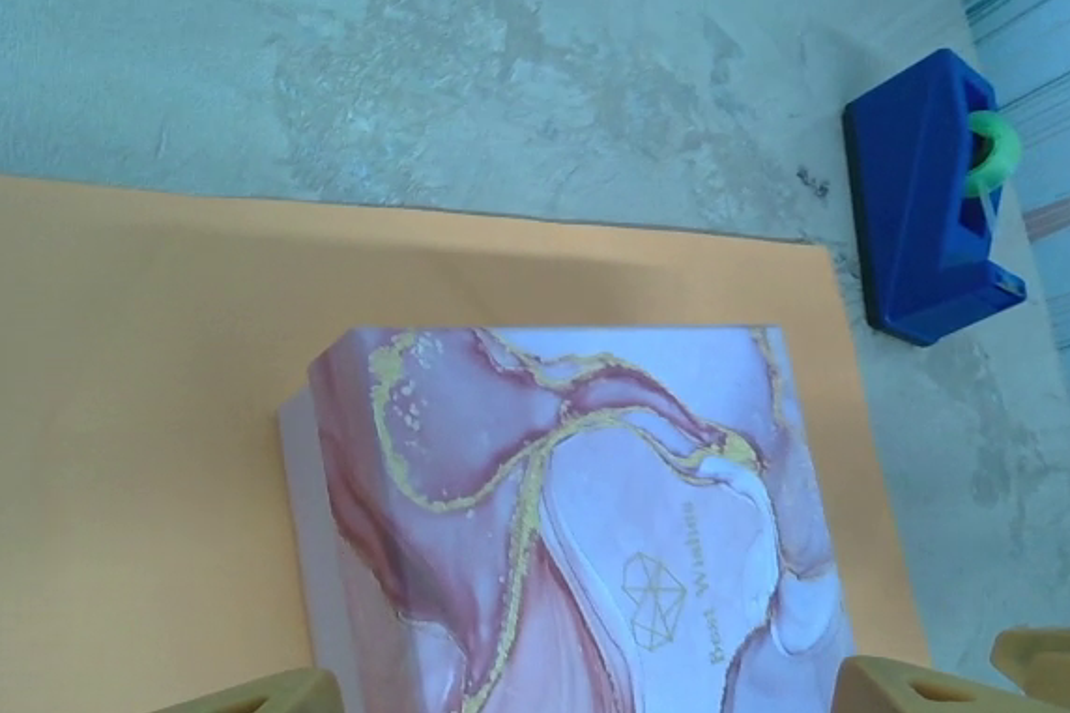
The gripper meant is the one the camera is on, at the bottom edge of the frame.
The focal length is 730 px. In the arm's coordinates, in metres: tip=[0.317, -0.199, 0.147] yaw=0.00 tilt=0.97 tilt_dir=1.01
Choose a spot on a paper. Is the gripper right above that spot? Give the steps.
Paper: at (135, 451)
Spot straight below the gripper: (278, 675)
Gap right in the image: about -0.043 m
Gap up in the image: about 0.053 m
Image right, in the arm's axes = (cos(yaw), sin(yaw)) = (cos(0.00), sin(0.00)) = (1.000, 0.000)
Image up, in the arm's axes = (-sin(yaw), cos(yaw)) = (0.000, 1.000)
Move = gap right * image right + gap up * image up = -0.043 * (1.000, 0.000) + 0.053 * (0.000, 1.000) = (-0.043, 0.053) m
Target = tip + move = (0.317, -0.199) + (-0.043, 0.053) = (0.274, -0.146) m
Length of the move = sqrt((-0.043)^2 + 0.053^2) = 0.068 m
Lined up (within 0.02 m)? 0.068 >= 0.02, so no
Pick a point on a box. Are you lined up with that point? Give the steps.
Box: at (584, 581)
Spot straight below the gripper: (278, 675)
Gap right in the image: about 0.048 m
Gap up in the image: about 0.023 m
Image right, in the arm's axes = (cos(yaw), sin(yaw)) = (cos(0.00), sin(0.00)) = (1.000, 0.000)
Image up, in the arm's axes = (-sin(yaw), cos(yaw)) = (0.000, 1.000)
Move = gap right * image right + gap up * image up = 0.048 * (1.000, 0.000) + 0.023 * (0.000, 1.000) = (0.048, 0.023) m
Target = tip + move = (0.317, -0.199) + (0.048, 0.023) = (0.365, -0.176) m
Length of the move = sqrt(0.048^2 + 0.023^2) = 0.053 m
Lined up (within 0.02 m)? 0.053 >= 0.02, so no
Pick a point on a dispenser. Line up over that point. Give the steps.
Dispenser: at (930, 201)
Spot straight below the gripper: (278, 675)
Gap right in the image: about 0.300 m
Gap up in the image: about 0.248 m
Image right, in the arm's axes = (cos(yaw), sin(yaw)) = (cos(0.00), sin(0.00)) = (1.000, 0.000)
Image up, in the arm's axes = (-sin(yaw), cos(yaw)) = (0.000, 1.000)
Move = gap right * image right + gap up * image up = 0.300 * (1.000, 0.000) + 0.248 * (0.000, 1.000) = (0.300, 0.248) m
Target = tip + move = (0.317, -0.199) + (0.300, 0.248) = (0.617, 0.049) m
Length of the move = sqrt(0.300^2 + 0.248^2) = 0.389 m
Lined up before the move (within 0.02 m)? 0.389 >= 0.02, so no
